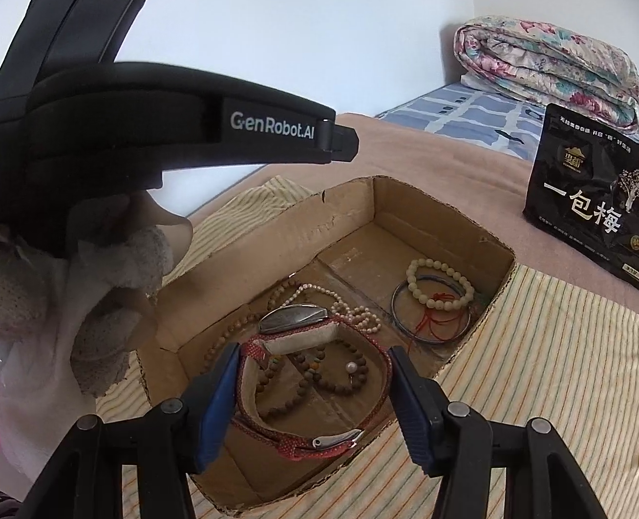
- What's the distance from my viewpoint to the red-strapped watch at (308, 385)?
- approximately 8.0 inches
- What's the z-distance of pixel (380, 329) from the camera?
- approximately 9.0 inches
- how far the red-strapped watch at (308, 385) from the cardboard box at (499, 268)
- approximately 6.8 inches
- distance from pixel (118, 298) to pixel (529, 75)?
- approximately 44.8 inches
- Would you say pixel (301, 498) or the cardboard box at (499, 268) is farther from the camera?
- the cardboard box at (499, 268)
